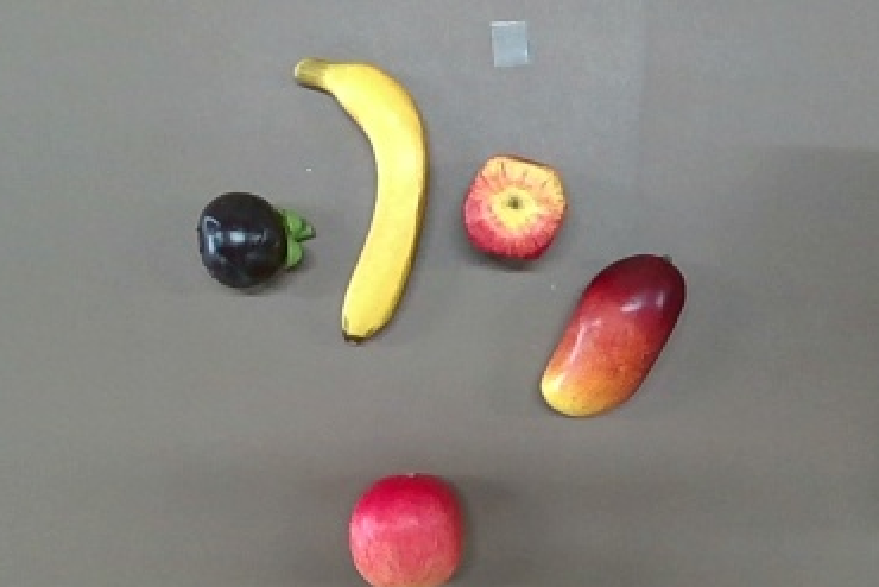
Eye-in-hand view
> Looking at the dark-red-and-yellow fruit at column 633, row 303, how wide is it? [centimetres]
5.9 cm
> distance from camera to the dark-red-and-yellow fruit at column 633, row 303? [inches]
23.1 in
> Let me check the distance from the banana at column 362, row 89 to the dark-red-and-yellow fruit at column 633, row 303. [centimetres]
22.4 cm
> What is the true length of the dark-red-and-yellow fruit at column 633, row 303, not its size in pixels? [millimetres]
116 mm
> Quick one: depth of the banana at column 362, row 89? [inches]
23.7 in
